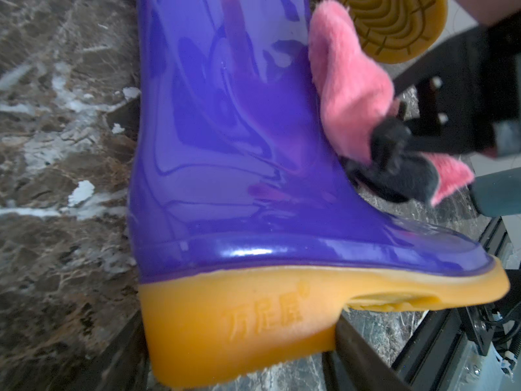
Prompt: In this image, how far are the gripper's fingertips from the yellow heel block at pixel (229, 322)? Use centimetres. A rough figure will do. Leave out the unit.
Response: 3

